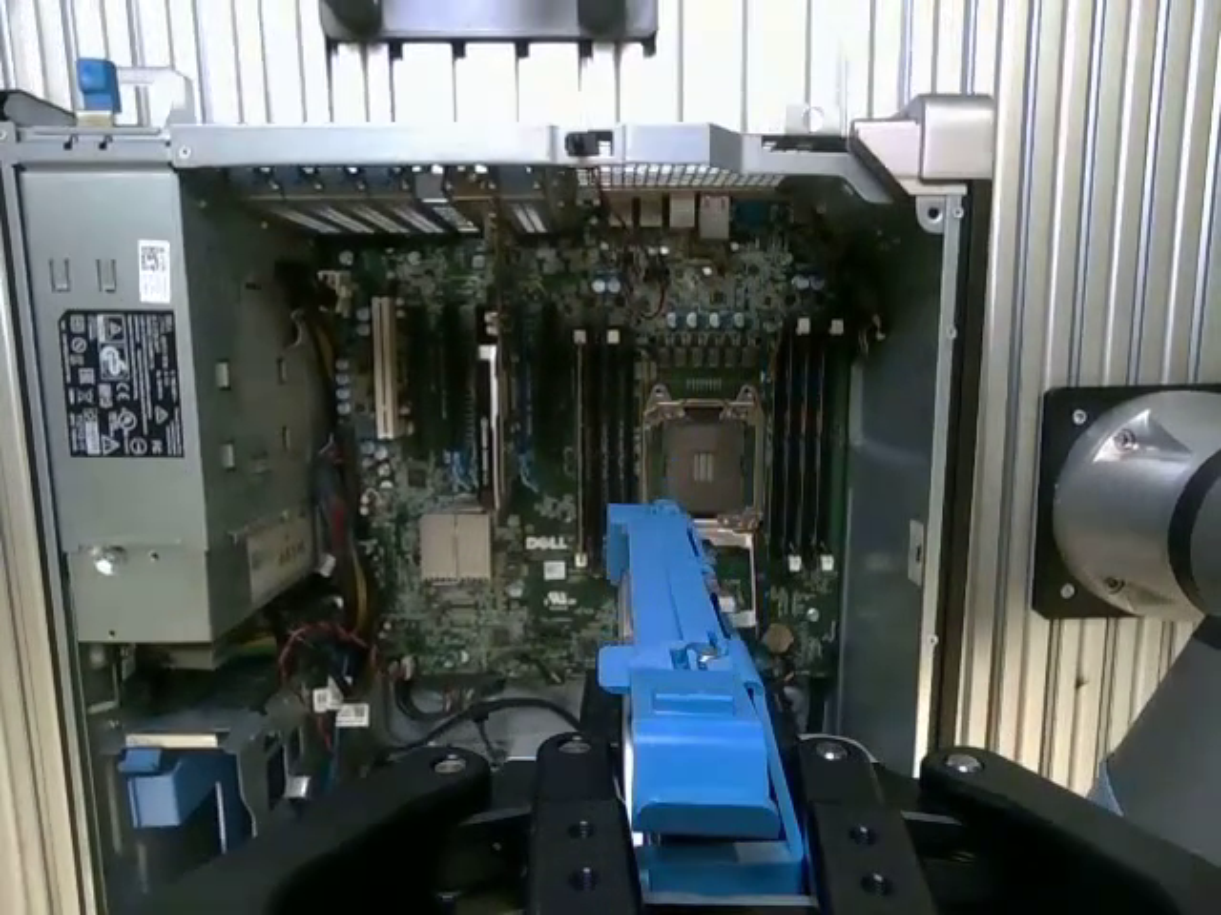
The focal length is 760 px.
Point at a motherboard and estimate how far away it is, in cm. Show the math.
Position in the image: (531, 382)
Endpoints: (352, 442), (844, 435)
Span in the image = √((844 - 352)² + (442 - 435)²) = 492 px
True span ≈ 31.5 cm
Distance = focal length × true span / span in the image = 760 × 31.5 / 492 = 48.7 cm
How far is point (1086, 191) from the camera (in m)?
0.484
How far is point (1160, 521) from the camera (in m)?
0.435
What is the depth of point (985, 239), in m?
0.327
